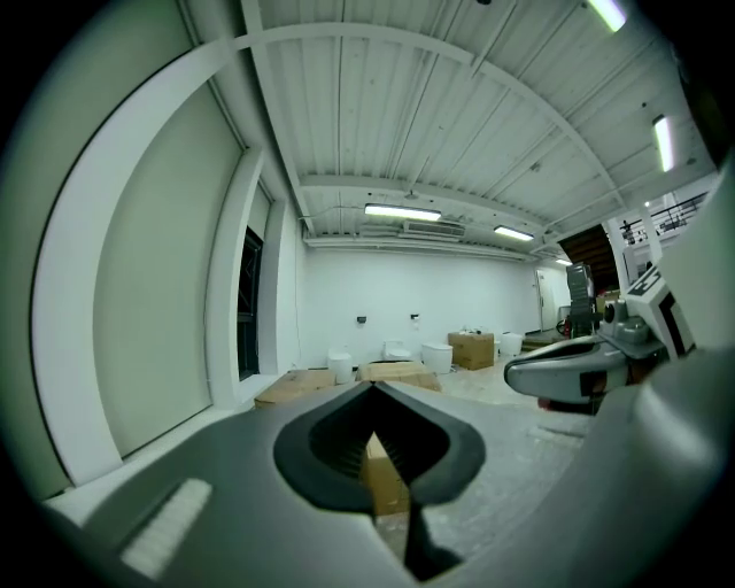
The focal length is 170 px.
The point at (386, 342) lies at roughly 2.83 meters from the camera.
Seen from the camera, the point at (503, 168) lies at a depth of 1.54 meters.
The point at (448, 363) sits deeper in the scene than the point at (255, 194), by 1.17 meters.
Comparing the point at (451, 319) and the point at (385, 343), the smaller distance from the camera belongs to the point at (385, 343).
